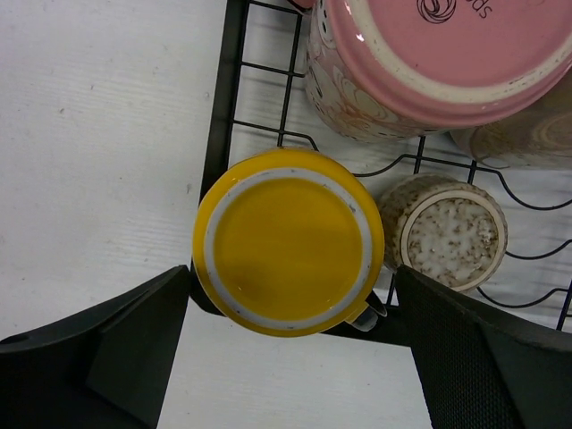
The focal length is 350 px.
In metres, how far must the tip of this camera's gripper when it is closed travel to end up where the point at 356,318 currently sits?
0.046

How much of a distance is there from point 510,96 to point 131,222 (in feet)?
0.784

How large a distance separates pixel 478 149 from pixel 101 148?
0.810 ft

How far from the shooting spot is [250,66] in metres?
0.218

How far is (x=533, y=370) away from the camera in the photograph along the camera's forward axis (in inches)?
2.41

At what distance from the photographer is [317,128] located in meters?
0.243

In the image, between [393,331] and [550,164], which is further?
[393,331]

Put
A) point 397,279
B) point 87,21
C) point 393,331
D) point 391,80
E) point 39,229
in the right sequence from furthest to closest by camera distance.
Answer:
point 39,229 → point 87,21 → point 393,331 → point 397,279 → point 391,80

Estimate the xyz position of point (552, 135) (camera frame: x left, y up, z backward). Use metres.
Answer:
(-0.107, 0.035, -0.144)

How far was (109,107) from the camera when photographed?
0.240 metres

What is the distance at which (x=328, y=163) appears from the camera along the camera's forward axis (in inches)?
5.50

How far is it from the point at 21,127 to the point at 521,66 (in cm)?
29.3

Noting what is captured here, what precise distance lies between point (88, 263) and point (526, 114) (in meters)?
0.285

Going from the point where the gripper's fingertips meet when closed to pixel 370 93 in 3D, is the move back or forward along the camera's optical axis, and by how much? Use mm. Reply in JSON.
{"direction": "back", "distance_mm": 41}

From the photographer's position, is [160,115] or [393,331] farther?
[160,115]

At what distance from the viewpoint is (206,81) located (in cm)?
23.9

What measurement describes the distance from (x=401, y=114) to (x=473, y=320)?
6.5cm

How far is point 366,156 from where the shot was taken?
24.6 centimetres

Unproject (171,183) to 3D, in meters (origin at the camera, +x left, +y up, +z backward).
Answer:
(0.087, 0.026, -0.250)

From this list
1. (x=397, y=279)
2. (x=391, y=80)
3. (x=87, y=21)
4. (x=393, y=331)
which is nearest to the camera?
(x=391, y=80)

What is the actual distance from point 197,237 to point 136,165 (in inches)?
5.29

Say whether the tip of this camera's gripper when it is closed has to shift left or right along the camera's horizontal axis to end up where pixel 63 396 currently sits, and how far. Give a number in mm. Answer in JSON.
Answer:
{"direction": "left", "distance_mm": 44}

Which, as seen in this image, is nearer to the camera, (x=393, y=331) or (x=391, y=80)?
(x=391, y=80)

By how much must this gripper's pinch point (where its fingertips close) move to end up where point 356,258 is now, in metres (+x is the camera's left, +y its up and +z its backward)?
(-0.027, 0.002, 0.004)

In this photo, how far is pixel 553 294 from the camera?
26.2cm

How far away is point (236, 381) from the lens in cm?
27.6

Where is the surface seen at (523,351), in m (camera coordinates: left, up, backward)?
(-0.042, -0.024, -0.063)
